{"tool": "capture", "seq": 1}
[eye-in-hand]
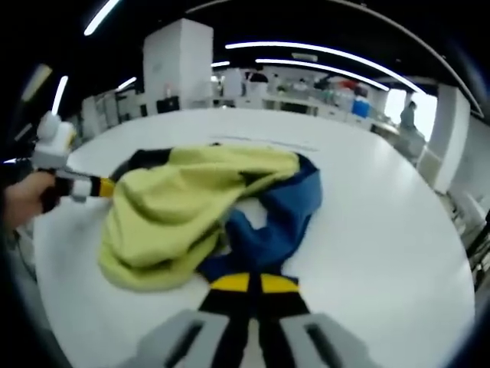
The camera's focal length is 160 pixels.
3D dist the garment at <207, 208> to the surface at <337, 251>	5.6 inches
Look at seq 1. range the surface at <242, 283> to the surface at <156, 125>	34.9 inches
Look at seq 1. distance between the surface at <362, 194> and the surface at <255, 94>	93.0 inches
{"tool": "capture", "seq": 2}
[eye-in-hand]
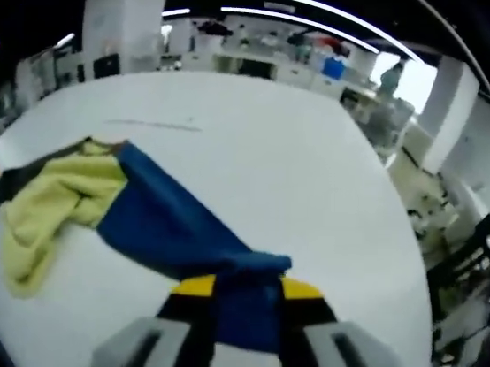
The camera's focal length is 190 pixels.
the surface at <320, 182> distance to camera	11.6 inches
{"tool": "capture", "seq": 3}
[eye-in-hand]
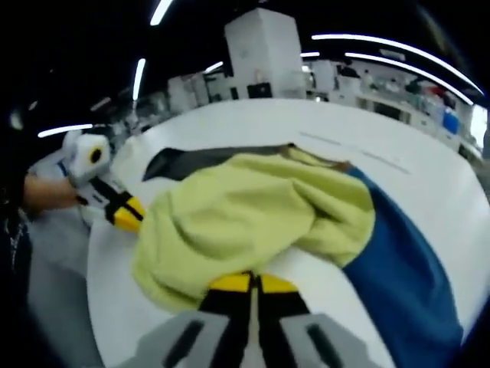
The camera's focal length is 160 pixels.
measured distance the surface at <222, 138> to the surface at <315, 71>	87.3 inches
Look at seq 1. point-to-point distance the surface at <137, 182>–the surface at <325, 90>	239.5 inches
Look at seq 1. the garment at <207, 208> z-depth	5.9 inches
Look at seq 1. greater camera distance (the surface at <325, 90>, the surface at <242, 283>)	The surface at <325, 90>
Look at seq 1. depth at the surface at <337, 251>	5.8 inches
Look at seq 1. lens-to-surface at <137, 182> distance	5.6 inches
